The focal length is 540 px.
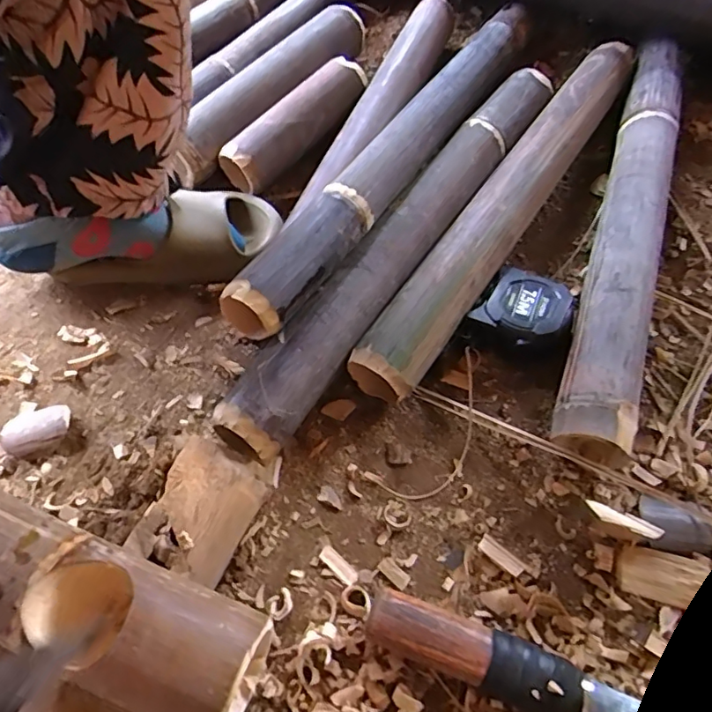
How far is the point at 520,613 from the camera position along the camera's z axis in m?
0.376

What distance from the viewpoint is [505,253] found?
20.74 inches

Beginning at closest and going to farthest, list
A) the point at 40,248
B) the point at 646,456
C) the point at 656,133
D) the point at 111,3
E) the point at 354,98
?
the point at 111,3
the point at 646,456
the point at 40,248
the point at 656,133
the point at 354,98

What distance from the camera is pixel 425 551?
1.336 feet

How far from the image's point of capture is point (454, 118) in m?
0.573

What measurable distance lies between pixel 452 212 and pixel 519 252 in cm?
8.8

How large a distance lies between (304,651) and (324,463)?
14.0 cm

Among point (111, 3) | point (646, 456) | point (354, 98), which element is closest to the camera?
point (111, 3)

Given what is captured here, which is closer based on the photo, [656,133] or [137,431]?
[137,431]

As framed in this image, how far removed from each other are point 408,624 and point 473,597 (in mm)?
64

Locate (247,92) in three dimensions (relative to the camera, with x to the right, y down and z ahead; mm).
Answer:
(-124, -302, 622)

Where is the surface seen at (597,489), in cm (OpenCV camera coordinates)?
(19.0, 10.5, 42.7)

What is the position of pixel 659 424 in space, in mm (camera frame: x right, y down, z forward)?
(254, 57, 455)

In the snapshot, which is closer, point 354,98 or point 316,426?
point 316,426

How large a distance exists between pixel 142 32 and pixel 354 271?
0.239 m

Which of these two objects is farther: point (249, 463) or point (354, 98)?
point (354, 98)

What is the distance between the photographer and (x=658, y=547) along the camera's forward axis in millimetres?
392

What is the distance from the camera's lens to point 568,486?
43.0cm

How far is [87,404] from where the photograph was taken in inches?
18.78

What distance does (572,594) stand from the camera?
388mm

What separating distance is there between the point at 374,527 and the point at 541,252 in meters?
0.339

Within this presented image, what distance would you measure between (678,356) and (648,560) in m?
0.199

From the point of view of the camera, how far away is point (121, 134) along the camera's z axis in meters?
0.441
